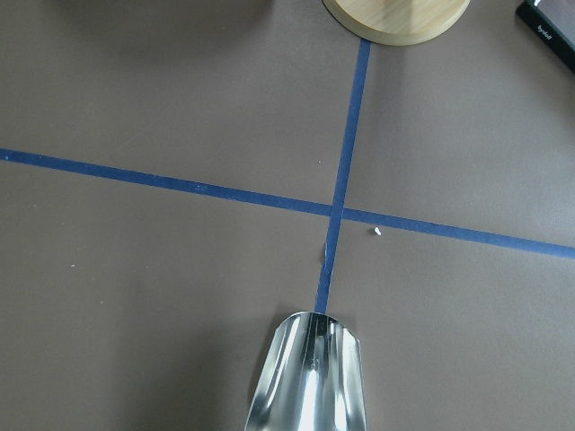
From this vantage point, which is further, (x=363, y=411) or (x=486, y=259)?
(x=486, y=259)

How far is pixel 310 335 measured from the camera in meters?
0.35

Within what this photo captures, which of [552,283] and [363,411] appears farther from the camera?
[552,283]

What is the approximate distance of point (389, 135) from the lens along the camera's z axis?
37.1 centimetres

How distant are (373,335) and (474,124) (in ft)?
0.69

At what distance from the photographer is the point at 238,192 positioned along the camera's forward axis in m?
0.36

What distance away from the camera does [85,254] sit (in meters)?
0.35

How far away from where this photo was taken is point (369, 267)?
364 mm

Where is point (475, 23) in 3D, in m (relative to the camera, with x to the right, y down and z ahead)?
(0.172, -0.175, 0.381)

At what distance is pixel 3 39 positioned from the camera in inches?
14.09

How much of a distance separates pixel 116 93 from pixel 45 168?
88 mm

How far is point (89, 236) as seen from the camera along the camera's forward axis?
35.3cm

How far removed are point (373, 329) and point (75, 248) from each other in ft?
0.87

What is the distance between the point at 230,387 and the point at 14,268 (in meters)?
0.21

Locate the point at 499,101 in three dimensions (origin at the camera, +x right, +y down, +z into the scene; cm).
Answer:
(19.2, -10.3, 37.8)

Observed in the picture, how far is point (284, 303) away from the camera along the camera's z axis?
35.9cm

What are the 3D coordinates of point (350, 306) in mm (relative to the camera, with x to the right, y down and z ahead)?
(54, 81, 362)

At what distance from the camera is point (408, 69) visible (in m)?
0.38

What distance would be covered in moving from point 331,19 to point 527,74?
187 millimetres

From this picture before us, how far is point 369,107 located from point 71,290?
0.30m
